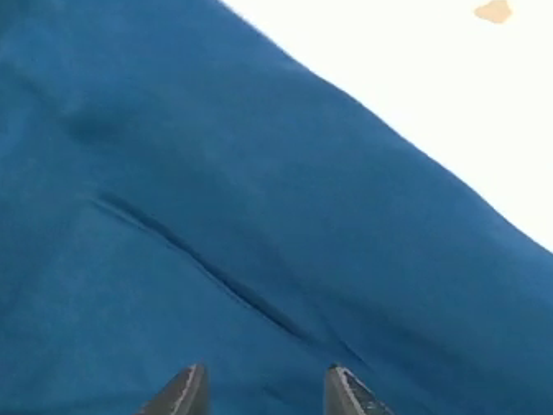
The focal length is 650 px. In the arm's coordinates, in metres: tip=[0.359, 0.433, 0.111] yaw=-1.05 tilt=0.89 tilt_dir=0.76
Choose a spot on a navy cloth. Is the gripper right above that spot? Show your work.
Navy cloth: pixel (142, 196)
Spot straight below the gripper: (331, 352)
Gap right in the image: about -0.074 m
Gap up in the image: about 0.058 m
Image right, in the arm's axes = (cos(yaw), sin(yaw)) = (cos(-1.05), sin(-1.05)) = (0.498, -0.867)
Image up, in the arm's axes = (-sin(yaw), cos(yaw)) = (0.867, 0.498)
Move = gap right * image right + gap up * image up = -0.074 * (0.498, -0.867) + 0.058 * (0.867, 0.498) = (0.013, 0.093) m
Target = tip + move = (0.359, 0.433) + (0.013, 0.093) = (0.372, 0.526) m
Length of the move = sqrt(0.013^2 + 0.093^2) = 0.094 m
Lined up (within 0.02 m)? 0.094 >= 0.02, so no
